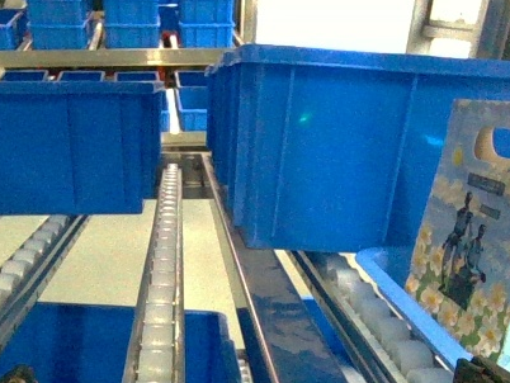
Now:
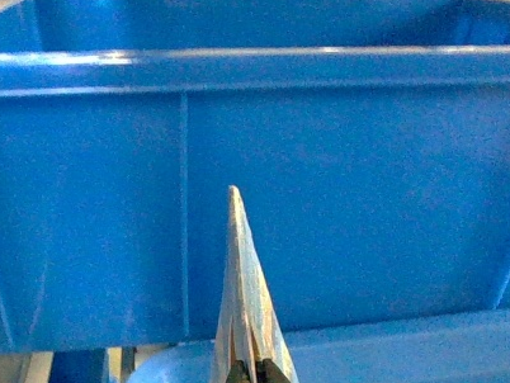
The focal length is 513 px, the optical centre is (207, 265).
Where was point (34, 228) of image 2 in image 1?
[313, 153]
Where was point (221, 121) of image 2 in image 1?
[432, 95]
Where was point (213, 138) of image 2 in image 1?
[426, 105]
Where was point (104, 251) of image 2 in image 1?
[348, 173]
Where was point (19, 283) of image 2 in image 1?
[291, 191]
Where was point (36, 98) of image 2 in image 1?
[341, 71]
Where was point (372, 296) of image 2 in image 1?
hidden
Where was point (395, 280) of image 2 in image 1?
out of view
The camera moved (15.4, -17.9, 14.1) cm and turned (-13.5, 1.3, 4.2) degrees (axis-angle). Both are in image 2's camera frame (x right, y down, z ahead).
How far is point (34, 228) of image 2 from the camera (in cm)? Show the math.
In image 1: (313, 153)
Lens distortion: small
Corrected for the turn = (313, 153) rotated by (13.5, -1.3, -4.2) degrees = (296, 10)
Parallax in x = 296 - 34 = 262 px
Pixels from centre = 296 - 207 = 89 px
Depth = (focal length * move right - pixels from centre * move ahead) / parallax = (513 * 15.4 - 89 * 14.1) / 262 = (7900.2 - 1254.9) / 262 = 6645.3 / 262 = 25.4 cm
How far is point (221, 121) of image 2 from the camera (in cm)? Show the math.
In image 1: (432, 95)
Lens distortion: small
Corrected for the turn = (432, 95) rotated by (13.5, -1.3, -4.2) degrees = (425, -69)
Parallax in x = 425 - 221 = 204 px
Pixels from centre = 425 - 207 = 218 px
Depth = (focal length * move right - pixels from centre * move ahead) / parallax = (513 * 15.4 - 218 * 14.1) / 204 = (7900.2 - 3073.8) / 204 = 4826.4 / 204 = 23.7 cm
